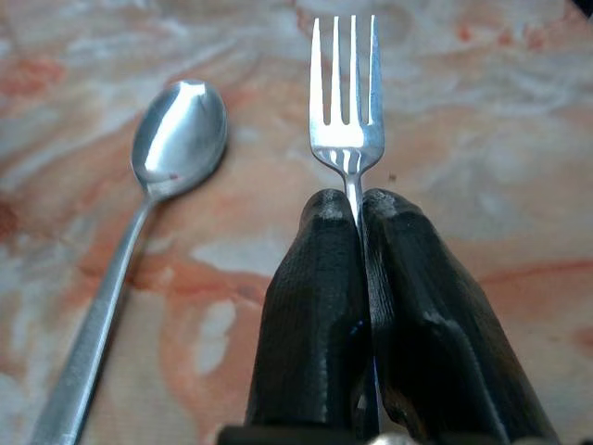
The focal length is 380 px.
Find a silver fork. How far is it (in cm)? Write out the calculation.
Location: (350, 147)
Edges: (310, 126), (382, 122)
Size in pixels = √((382 - 310)² + (126 - 122)²) = 72 px
Physical size ≈ 2.5 cm
Distance from the camera = focal length · physical size / size in pixels = 380 · 2.5 / 72 = 13.2 cm
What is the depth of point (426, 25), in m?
0.232
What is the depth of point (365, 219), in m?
0.091
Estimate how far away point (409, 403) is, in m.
0.064
